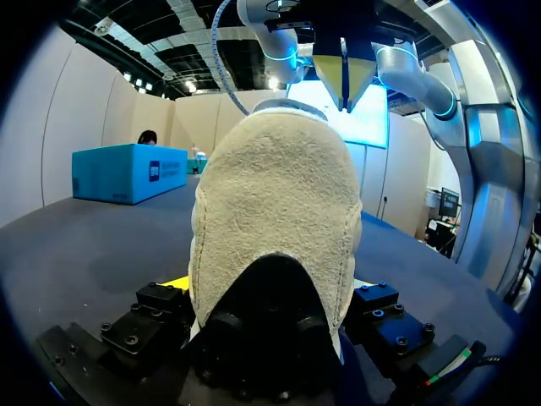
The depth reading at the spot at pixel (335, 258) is 7 cm.
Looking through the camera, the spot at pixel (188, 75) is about 352 cm away.
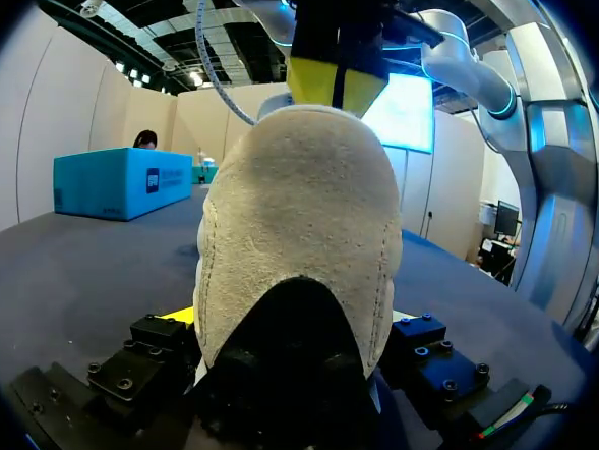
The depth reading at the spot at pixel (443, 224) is 214 cm.
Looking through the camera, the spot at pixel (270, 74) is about 398 cm away.
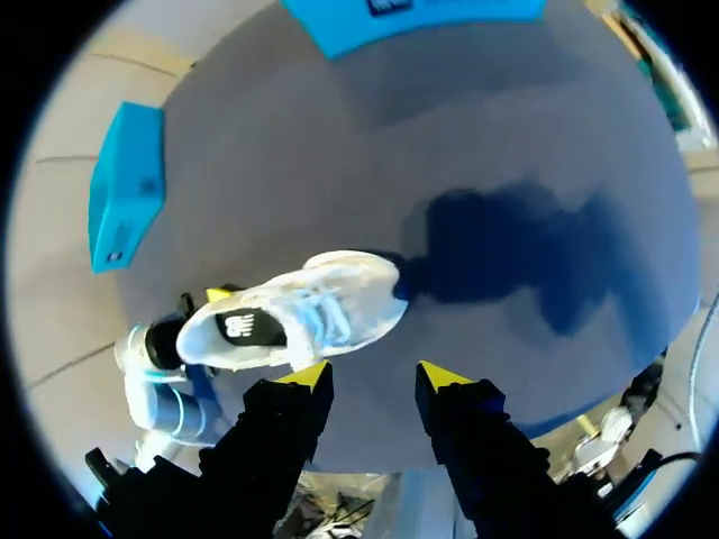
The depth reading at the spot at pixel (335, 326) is 19 cm.
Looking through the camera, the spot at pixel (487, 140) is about 21 cm away.
